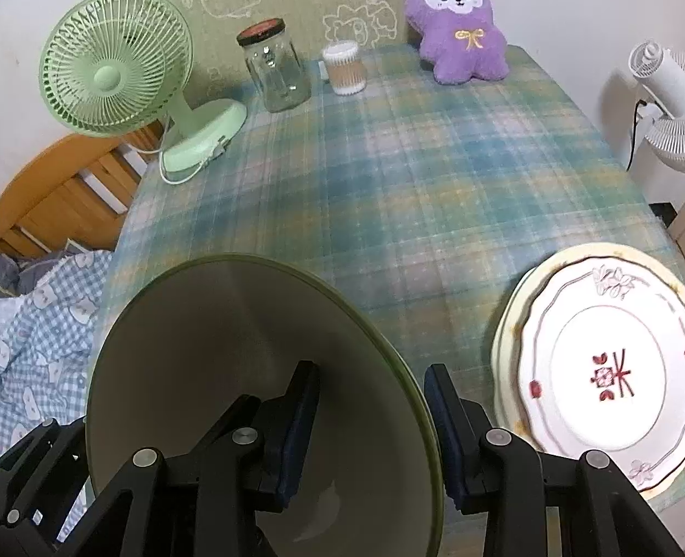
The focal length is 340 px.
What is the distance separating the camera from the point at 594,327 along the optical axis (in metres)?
0.202

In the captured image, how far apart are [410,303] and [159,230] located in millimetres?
349

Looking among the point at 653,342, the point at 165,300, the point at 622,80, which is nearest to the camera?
the point at 165,300

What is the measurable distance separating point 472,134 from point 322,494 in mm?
392

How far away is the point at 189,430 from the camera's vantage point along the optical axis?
124 mm

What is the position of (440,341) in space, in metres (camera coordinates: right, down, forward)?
(0.078, 0.050, 0.259)

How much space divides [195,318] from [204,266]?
24 millimetres

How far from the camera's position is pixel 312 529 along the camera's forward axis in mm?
112

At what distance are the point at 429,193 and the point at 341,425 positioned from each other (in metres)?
0.274

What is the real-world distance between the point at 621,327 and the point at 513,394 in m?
0.116

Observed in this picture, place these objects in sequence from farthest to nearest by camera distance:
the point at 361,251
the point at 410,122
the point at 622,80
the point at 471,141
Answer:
the point at 622,80, the point at 410,122, the point at 471,141, the point at 361,251

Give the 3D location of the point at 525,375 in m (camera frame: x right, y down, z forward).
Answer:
(0.112, 0.060, 0.180)

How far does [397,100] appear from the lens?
1.390 ft

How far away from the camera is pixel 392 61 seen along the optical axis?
0.484 meters

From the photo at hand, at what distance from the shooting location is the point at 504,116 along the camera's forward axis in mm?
366

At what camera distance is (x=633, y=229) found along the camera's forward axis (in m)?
0.253

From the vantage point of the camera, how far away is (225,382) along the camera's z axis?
12.8cm

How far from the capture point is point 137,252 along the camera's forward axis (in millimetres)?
409

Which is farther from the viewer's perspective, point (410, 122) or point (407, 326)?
point (410, 122)

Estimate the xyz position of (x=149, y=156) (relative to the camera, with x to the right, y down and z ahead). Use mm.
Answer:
(-421, -262, 611)

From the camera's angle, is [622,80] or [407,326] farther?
[622,80]

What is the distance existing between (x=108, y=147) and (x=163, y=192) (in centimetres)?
31.2

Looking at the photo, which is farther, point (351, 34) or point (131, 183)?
point (131, 183)
